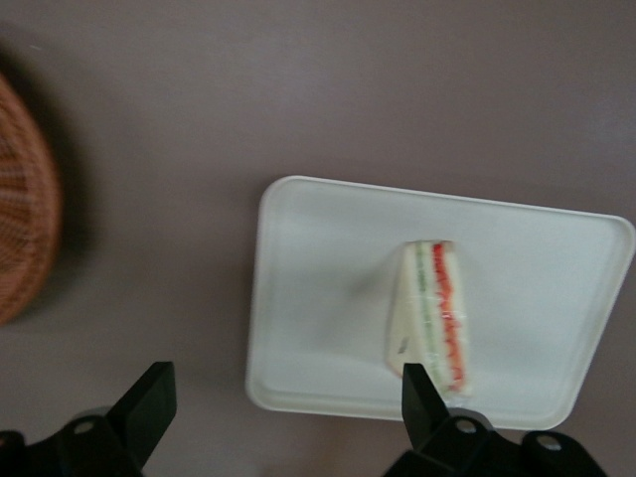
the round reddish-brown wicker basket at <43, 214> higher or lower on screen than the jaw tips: higher
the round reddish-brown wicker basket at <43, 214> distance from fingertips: 27.0 cm
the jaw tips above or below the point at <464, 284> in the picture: below
